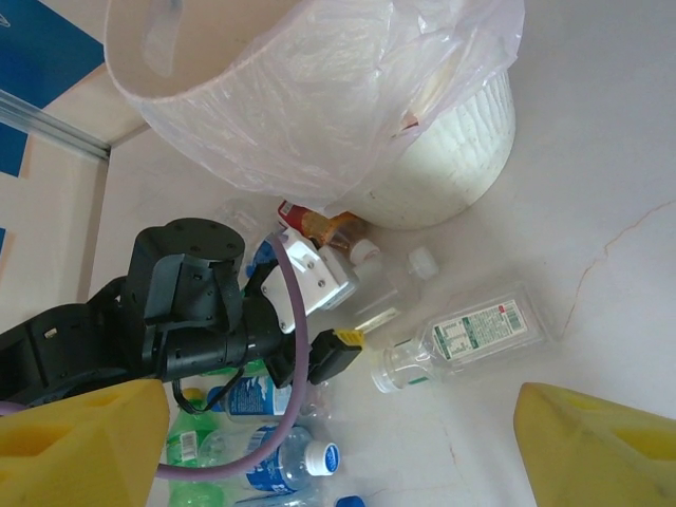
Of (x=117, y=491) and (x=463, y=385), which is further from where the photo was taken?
(x=463, y=385)

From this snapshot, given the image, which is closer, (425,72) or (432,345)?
(425,72)

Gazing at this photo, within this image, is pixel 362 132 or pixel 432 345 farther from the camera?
pixel 432 345

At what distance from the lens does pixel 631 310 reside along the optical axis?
1.101 ft

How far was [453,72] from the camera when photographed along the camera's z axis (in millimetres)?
218

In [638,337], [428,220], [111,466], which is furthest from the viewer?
[428,220]

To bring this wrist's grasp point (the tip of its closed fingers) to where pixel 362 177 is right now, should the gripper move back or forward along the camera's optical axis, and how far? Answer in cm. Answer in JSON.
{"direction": "forward", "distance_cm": 12.7}

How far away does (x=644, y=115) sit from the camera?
1.204 ft

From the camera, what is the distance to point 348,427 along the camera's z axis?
0.439 metres

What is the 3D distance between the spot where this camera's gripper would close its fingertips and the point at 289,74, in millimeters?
154

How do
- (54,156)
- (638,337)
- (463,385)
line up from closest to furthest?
(638,337), (463,385), (54,156)

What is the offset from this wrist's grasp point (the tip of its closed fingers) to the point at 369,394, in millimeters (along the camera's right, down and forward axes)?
(33, 115, 342)

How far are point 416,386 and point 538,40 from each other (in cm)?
38.5

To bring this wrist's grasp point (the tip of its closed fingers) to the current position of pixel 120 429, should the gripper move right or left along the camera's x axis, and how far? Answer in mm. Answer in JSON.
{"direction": "left", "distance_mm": 41}

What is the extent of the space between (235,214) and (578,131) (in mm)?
442

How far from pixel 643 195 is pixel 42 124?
1.008 m

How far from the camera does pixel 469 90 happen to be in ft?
0.806

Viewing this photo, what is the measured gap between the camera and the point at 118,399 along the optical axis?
0.079 metres

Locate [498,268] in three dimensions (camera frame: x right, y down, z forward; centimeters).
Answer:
(15.7, 1.5, 40.0)

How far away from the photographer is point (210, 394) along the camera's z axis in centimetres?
49.9

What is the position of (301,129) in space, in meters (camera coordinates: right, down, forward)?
(-0.017, -0.062, 0.207)

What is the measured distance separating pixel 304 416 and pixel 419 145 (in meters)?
0.328

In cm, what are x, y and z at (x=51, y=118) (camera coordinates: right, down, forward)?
(-58.4, -27.6, 84.2)

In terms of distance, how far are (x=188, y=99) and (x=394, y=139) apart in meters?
0.110

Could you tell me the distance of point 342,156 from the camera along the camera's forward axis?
8.30 inches

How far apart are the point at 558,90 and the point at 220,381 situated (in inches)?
20.47

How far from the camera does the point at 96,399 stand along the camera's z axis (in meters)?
0.081
